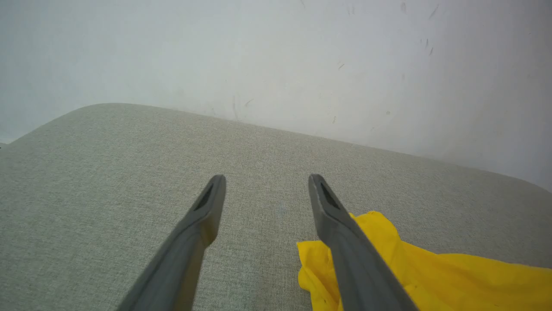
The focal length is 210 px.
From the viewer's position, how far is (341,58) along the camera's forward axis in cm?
47.9

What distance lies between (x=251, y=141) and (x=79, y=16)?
516 mm

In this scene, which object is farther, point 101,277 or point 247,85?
point 247,85

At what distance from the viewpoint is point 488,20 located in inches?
16.27

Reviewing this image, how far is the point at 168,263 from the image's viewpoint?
2.45 inches

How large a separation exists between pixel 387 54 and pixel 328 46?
132 millimetres

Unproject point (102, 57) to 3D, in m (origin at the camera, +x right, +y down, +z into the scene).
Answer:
(-0.428, -0.231, 0.517)

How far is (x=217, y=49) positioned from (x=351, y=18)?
299 mm

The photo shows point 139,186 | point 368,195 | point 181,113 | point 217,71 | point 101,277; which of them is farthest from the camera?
point 217,71

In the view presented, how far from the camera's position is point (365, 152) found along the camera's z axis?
16.12 inches

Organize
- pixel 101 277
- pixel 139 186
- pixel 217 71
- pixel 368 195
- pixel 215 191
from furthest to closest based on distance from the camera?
1. pixel 217 71
2. pixel 368 195
3. pixel 139 186
4. pixel 101 277
5. pixel 215 191

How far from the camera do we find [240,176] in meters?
0.28

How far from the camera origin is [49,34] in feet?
1.61

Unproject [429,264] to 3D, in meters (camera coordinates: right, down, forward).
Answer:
(0.147, 0.109, 0.198)

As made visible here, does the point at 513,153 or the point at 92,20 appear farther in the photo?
the point at 513,153

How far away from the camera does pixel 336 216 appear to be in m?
0.08

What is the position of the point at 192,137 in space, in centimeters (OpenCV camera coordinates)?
(-13.3, -2.1, 34.8)

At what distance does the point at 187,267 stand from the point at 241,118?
534mm

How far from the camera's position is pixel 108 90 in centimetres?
56.5

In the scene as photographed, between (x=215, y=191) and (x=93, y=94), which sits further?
(x=93, y=94)

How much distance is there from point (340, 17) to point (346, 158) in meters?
0.30

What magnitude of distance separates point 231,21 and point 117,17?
26.2 cm

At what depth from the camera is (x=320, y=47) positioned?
471 mm
